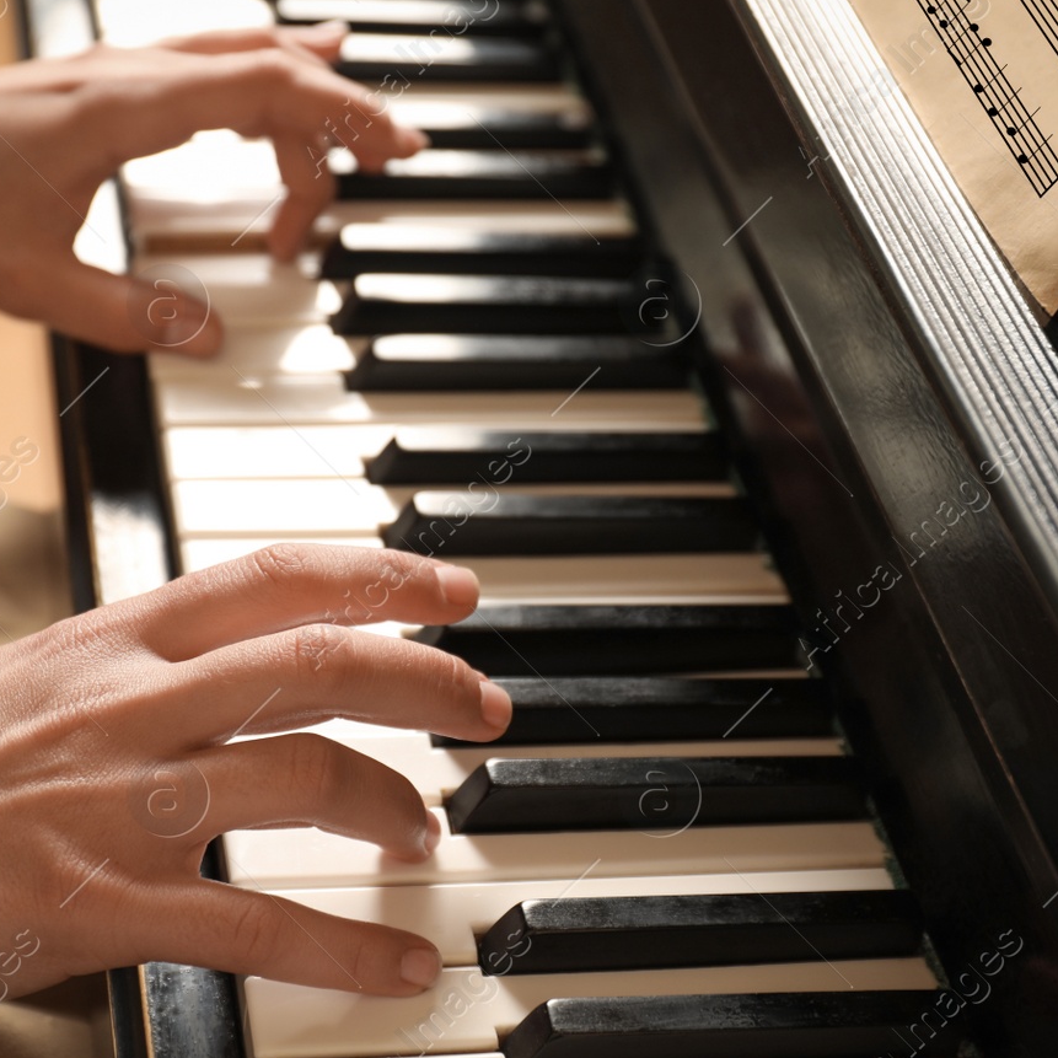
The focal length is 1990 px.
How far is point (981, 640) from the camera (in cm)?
41.5
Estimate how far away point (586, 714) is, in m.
0.463
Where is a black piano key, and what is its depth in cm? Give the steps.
Location: (729, 1032)
Edge pixels: (501, 1045), (954, 1025)
Size in the image = √((954 − 501)² + (1045 − 1025)²) = 453 px
Physical size ≈ 9.5 cm
Depth = focal length × physical size / size in the image = 1990 × 9.5 / 453 = 41.7 cm
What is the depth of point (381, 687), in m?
0.421
